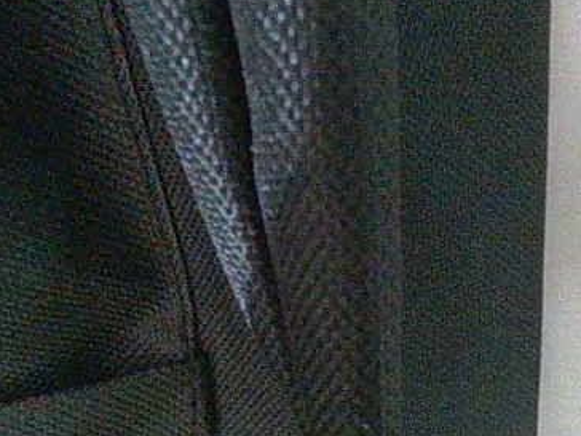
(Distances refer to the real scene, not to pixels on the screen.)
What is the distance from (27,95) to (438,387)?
9.4 centimetres

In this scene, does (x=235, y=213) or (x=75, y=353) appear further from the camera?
(x=75, y=353)

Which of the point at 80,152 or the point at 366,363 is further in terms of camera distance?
the point at 80,152

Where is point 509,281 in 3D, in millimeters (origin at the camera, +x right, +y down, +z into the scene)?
(42, 12, 117)

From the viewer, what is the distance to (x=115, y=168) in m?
0.124

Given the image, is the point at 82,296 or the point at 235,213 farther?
the point at 82,296

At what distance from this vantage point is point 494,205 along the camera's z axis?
114 millimetres

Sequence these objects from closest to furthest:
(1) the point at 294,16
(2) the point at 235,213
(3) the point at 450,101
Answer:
1. (1) the point at 294,16
2. (2) the point at 235,213
3. (3) the point at 450,101

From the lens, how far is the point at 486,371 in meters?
0.118

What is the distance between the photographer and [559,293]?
121 millimetres

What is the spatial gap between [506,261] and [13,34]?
101mm

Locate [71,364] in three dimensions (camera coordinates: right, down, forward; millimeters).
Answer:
(-44, 30, 129)

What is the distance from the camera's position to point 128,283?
127 millimetres

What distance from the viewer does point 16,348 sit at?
0.127 metres

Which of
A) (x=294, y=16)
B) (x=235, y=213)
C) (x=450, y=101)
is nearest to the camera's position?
(x=294, y=16)

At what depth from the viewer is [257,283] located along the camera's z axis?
7.9 cm

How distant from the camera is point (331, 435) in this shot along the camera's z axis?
0.199 ft

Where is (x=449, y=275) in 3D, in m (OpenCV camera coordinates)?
(0.029, 0.011, 0.113)

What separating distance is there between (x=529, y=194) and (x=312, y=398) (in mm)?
73

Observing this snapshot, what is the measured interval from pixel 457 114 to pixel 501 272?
0.031 meters

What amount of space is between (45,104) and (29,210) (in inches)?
0.80

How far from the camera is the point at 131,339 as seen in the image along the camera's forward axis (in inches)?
5.06
